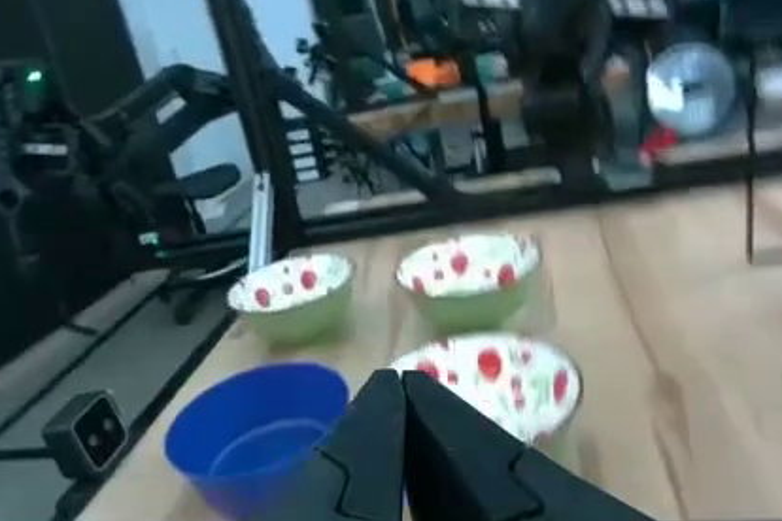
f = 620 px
(1) On which side, left or right, of the fingers is the patterned mini bowl at column 501, row 369?
Solution: right
(2) On which side, left or right, of the fingers is the blue bowl at column 246, row 431?
Solution: left
(3) Tell me how far into the scene the blue bowl at column 246, row 431 sits, measured from the camera. Round it.
Solution: 0.44 m
(4) What's the camera depth reading for the patterned mini bowl at column 501, row 369? Round it.
Solution: 0.39 m
